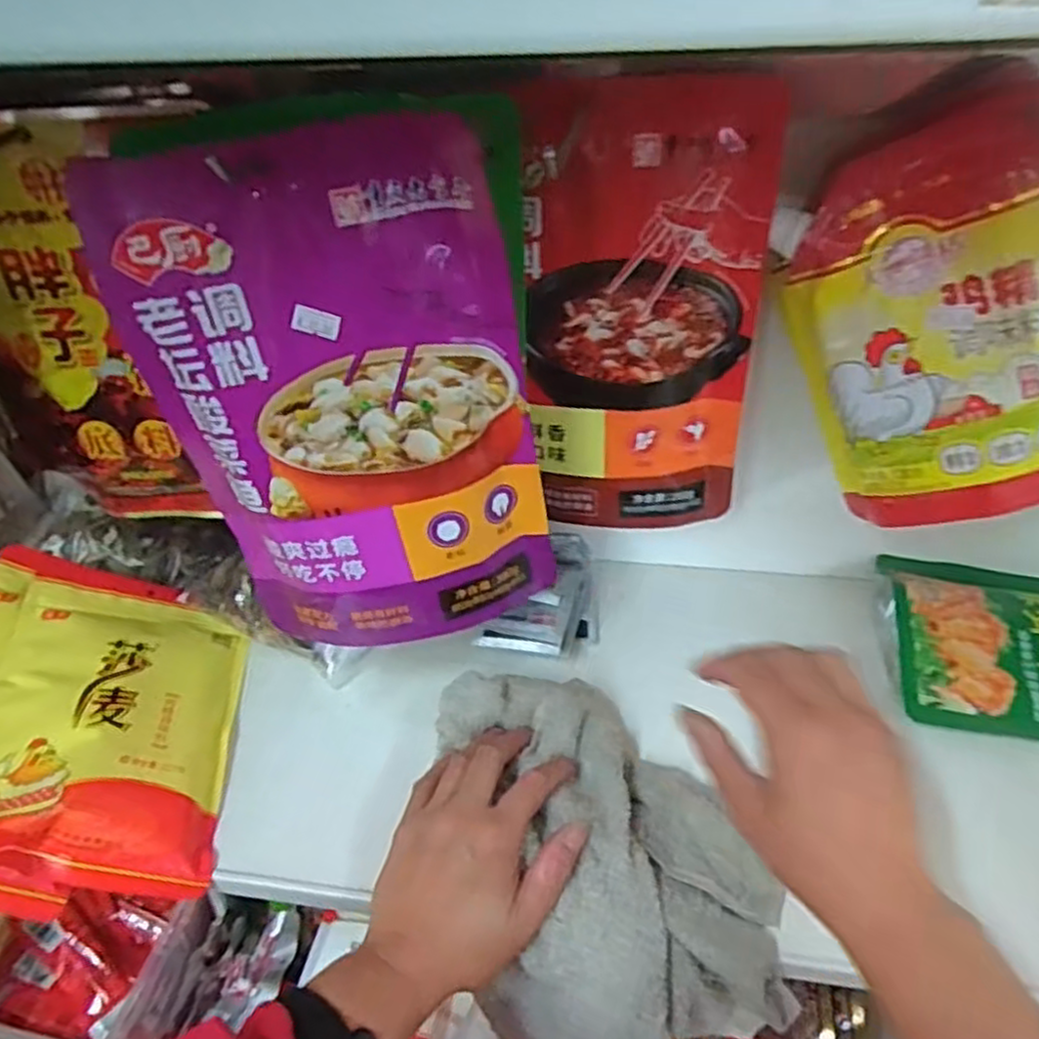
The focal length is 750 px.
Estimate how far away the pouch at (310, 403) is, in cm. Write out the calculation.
Edge pixels: (310, 98), (310, 642)
Real size ≈ 30.1 cm
Size in the image = 642 - 98 = 544 px
Depth = focal length × real size / size in the image = 750 × 30.1 / 544 = 41.5 cm
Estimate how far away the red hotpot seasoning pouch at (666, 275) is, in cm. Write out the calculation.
Edge pixels: (649, 75), (649, 528)
Real size ≈ 27.2 cm
Size in the image = 528 - 75 = 453 px
Depth = focal length × real size / size in the image = 750 × 27.2 / 453 = 45.0 cm
